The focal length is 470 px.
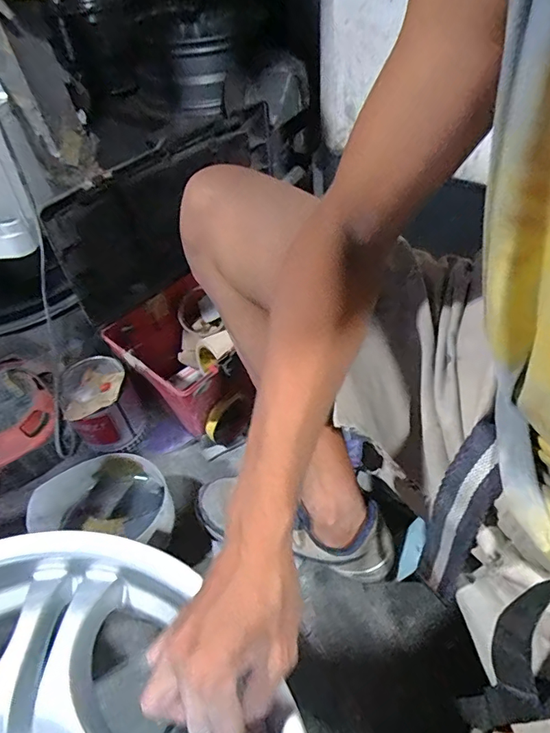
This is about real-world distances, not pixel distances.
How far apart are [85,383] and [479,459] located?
546 mm

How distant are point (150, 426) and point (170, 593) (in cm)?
40.7

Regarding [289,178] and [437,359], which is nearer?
[437,359]

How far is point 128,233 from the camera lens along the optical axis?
693 mm

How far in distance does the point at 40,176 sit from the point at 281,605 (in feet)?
1.826

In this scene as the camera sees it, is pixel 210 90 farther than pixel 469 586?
Yes

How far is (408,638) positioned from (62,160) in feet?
2.363

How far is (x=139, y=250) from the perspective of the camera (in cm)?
72.2

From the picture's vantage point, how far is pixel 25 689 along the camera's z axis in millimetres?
377

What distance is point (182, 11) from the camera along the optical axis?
4.317 feet

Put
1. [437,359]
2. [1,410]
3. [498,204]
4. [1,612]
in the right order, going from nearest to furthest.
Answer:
[498,204] → [437,359] → [1,612] → [1,410]

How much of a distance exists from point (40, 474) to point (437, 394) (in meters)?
0.599

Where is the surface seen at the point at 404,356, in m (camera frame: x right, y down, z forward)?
(0.114, -0.009, 0.411)

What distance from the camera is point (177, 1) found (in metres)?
1.282

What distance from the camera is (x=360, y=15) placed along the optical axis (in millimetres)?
562

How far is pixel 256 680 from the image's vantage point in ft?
0.988

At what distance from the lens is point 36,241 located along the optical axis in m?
0.615

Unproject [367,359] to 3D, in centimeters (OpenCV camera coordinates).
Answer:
(8.3, -0.6, 42.0)

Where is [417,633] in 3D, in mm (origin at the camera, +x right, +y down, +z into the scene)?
(169, 317, 555)

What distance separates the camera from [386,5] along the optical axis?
537mm

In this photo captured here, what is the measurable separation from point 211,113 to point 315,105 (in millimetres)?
307

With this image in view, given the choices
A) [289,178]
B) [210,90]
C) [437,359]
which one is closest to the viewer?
[437,359]

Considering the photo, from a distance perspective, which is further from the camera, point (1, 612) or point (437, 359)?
point (1, 612)
